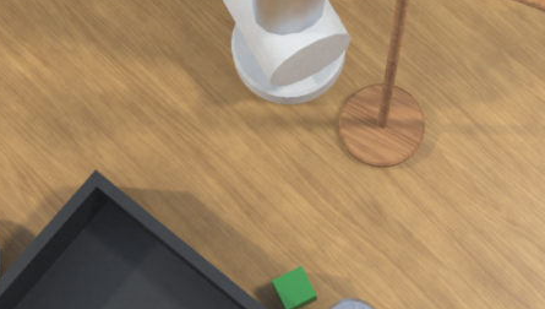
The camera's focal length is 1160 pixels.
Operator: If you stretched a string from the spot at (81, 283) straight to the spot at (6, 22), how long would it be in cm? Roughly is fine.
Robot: 34 centimetres
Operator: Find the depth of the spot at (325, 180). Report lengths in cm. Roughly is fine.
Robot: 136 centimetres
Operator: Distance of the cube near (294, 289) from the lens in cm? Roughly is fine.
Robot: 129 centimetres
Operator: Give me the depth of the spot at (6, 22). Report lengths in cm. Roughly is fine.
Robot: 143 centimetres
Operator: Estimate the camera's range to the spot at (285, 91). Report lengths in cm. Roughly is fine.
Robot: 136 centimetres
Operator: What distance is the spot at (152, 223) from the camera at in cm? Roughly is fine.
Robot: 128 centimetres
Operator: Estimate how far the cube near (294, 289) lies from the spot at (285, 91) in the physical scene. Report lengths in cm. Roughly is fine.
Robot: 23 centimetres
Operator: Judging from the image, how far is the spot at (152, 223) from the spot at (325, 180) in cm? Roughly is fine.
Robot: 22 centimetres
